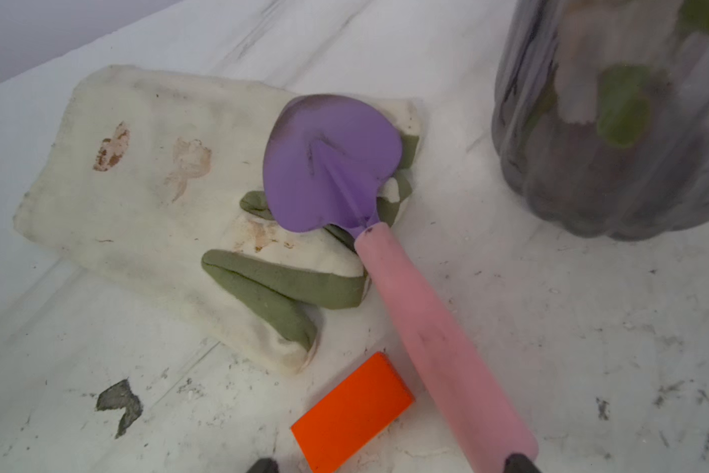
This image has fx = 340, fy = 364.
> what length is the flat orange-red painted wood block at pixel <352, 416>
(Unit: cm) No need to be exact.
5 centimetres
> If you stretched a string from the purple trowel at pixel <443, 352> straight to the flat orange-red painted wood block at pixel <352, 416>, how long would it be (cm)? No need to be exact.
5 centimetres
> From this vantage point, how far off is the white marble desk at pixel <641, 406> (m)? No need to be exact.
0.13 metres
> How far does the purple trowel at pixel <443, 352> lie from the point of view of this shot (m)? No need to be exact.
0.13 metres
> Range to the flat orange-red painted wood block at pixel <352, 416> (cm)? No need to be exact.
14 centimetres
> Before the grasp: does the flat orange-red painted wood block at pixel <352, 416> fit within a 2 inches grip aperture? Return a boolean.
True
